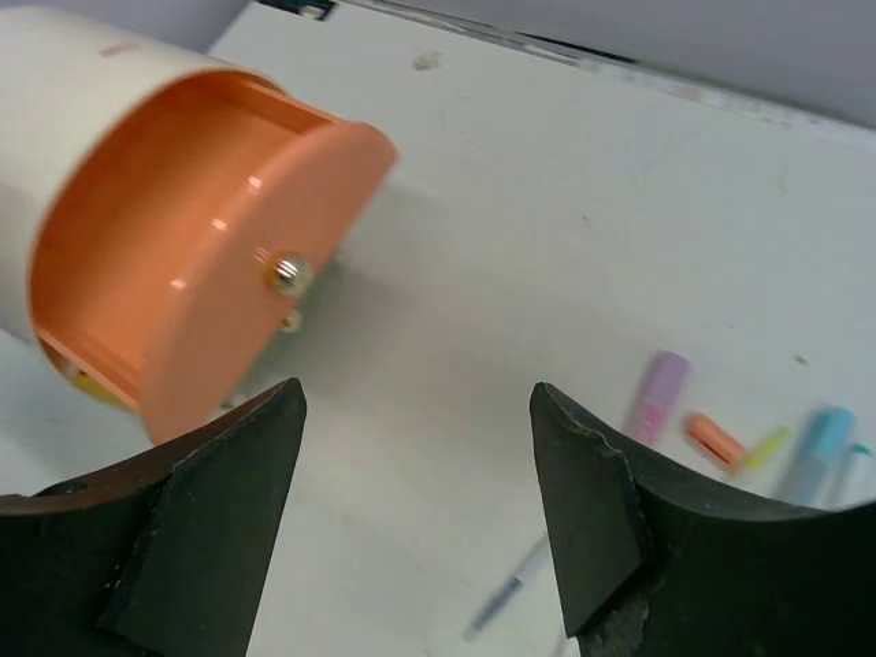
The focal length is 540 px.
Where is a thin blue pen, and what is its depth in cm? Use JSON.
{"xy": [539, 553], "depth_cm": 39.1}
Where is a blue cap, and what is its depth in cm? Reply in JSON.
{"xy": [831, 424], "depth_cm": 38.1}
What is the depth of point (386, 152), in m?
0.312
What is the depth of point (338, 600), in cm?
40.1
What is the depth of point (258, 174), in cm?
23.9
